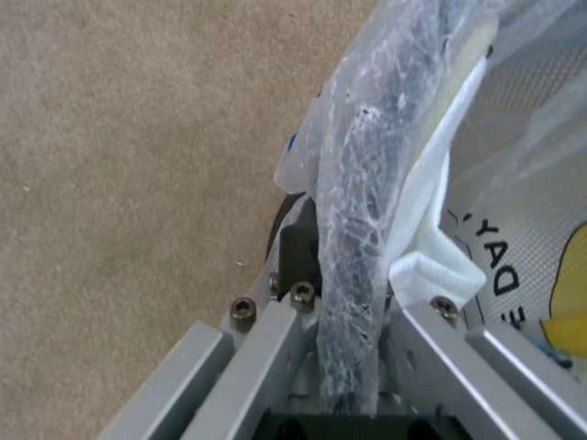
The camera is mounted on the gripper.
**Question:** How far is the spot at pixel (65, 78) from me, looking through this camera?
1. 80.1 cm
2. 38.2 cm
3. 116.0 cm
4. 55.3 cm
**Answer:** 2

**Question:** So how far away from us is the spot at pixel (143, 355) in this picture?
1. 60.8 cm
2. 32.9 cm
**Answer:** 2

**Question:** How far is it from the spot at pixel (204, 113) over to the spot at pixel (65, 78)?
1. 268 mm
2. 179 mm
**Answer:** 2

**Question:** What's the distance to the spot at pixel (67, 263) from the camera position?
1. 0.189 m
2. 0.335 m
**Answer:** 2

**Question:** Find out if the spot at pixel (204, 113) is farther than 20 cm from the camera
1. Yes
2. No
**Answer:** 1

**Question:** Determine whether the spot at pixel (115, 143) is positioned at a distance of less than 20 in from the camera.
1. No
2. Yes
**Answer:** 2

